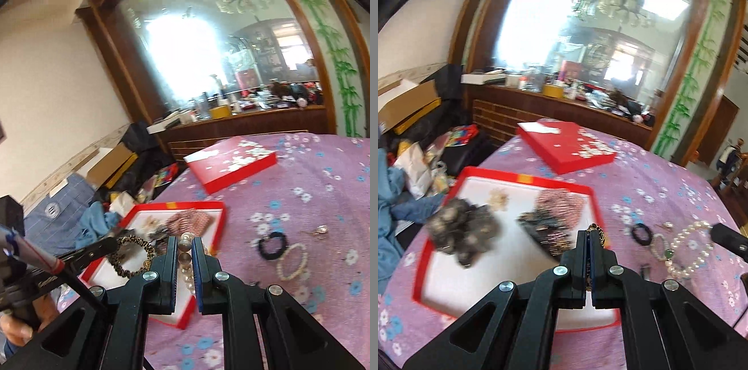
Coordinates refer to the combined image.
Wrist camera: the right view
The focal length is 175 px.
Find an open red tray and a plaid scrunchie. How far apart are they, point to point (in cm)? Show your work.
Open red tray: at (476, 174), depth ≈ 29.2 cm
Plaid scrunchie: at (562, 202), depth ≈ 28.9 cm
Offset in the image plane ≈ 18.3 cm
Depth offset = 29.2 - 28.9 = 0.3 cm
Straight-line distance = √(offset in the image plane² + depth offset²) = √(18.3² + 0.3²) = 18.3 cm
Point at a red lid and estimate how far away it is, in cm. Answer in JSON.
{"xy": [567, 145], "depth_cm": 46.8}
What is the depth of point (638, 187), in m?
0.49
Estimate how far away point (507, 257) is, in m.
0.21
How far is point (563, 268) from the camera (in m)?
0.08
